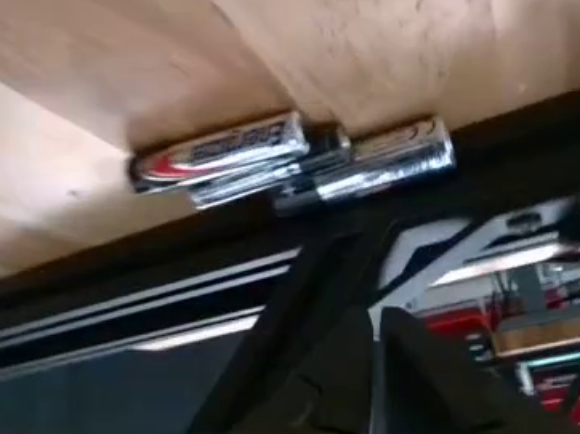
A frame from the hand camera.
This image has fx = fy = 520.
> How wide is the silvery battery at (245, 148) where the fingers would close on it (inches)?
0.4 inches
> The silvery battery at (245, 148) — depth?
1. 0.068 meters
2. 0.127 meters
2. 0.127 meters
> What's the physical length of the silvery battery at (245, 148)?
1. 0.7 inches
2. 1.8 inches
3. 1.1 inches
2. 1.8 inches
